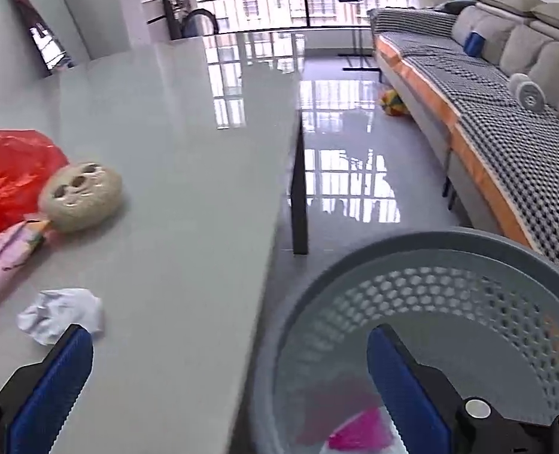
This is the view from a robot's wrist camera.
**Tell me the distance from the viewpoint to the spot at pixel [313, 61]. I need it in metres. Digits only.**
3.365

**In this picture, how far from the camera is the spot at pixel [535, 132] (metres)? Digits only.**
0.994

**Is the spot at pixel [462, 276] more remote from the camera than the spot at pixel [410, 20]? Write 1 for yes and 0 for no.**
0

